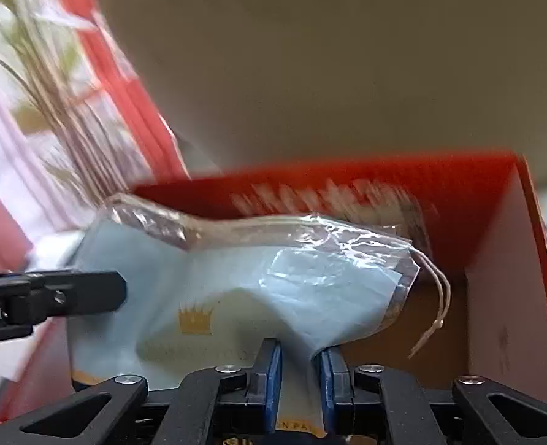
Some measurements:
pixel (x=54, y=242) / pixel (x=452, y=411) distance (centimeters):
63.0
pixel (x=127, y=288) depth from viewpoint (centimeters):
20.7
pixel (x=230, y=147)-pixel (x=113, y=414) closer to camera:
pixel (x=113, y=414)
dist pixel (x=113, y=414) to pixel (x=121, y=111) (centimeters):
78.3
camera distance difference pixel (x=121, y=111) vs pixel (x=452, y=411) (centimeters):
69.9
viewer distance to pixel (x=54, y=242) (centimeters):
60.6
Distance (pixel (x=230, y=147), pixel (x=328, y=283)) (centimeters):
30.5
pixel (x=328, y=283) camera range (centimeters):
14.1
